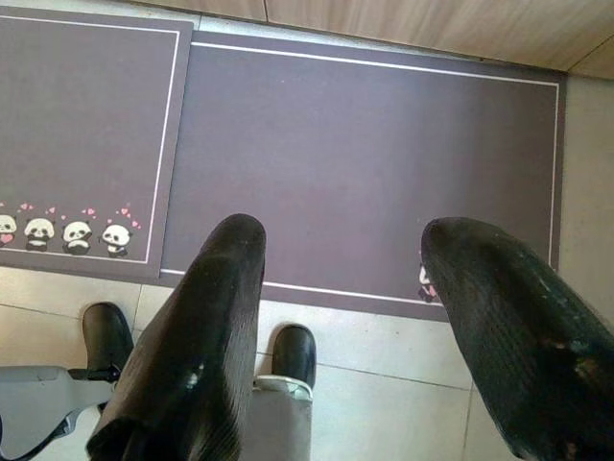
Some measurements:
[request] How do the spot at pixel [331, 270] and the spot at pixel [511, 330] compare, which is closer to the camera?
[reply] the spot at pixel [511, 330]
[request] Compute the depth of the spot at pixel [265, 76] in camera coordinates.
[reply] 67.9 cm
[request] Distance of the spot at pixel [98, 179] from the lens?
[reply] 65.9 cm
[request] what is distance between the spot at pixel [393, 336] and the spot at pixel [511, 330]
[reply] 60.0 cm
